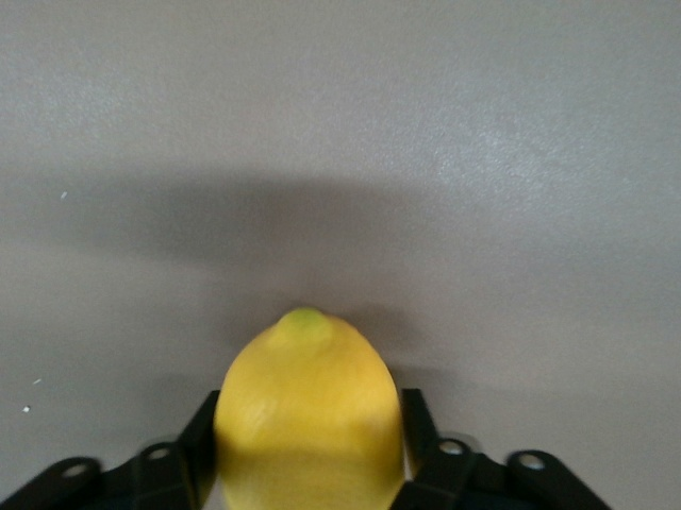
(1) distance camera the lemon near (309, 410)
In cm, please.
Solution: 11.6 centimeters.
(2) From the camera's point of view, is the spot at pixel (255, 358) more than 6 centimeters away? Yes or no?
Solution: Yes.
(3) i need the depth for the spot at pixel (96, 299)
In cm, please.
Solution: 17.0 centimeters.
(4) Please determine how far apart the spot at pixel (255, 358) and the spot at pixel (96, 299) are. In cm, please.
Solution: 8.7 centimeters.
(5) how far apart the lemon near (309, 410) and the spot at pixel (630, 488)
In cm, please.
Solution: 15.0 centimeters.
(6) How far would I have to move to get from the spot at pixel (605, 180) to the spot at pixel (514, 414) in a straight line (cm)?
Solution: 9.8 centimeters.
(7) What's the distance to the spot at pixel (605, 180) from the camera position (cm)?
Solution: 14.9 centimeters.
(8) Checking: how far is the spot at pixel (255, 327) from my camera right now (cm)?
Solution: 16.8 centimeters.
